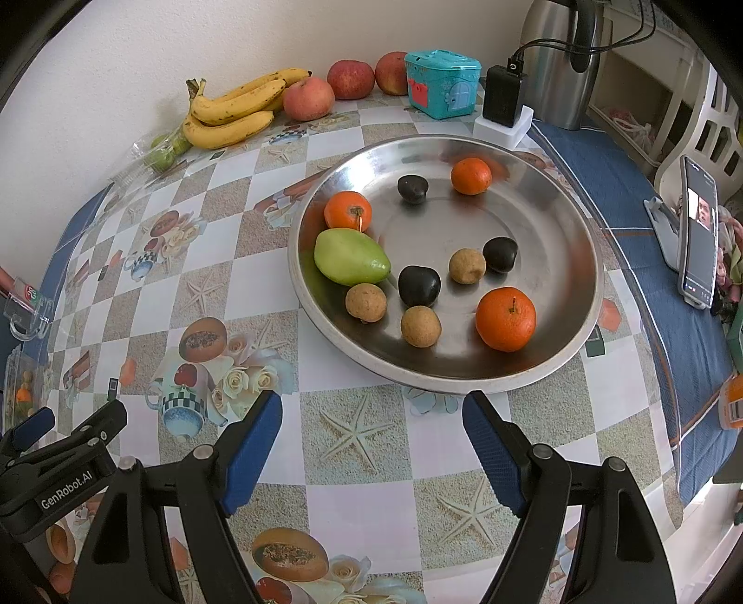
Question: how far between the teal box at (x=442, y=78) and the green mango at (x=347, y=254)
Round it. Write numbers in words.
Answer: twenty-six centimetres

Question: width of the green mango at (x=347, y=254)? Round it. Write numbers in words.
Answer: five centimetres

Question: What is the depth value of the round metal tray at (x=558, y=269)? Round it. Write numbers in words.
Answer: nineteen centimetres

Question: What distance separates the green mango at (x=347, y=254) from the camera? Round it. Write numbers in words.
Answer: eighteen centimetres

